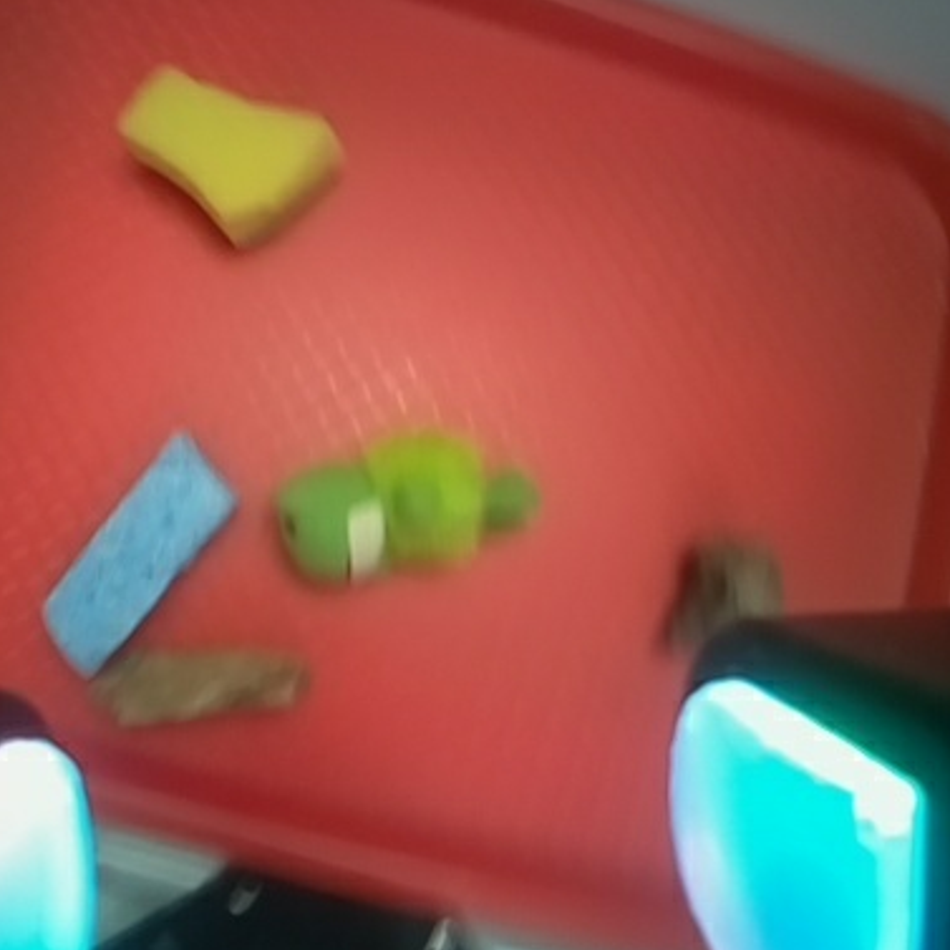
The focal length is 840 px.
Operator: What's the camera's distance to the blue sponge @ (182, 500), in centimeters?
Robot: It's about 23.3 cm away.
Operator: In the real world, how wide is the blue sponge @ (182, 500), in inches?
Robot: Approximately 1.0 in.
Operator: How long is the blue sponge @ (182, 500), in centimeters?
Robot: About 6.4 cm, I think.
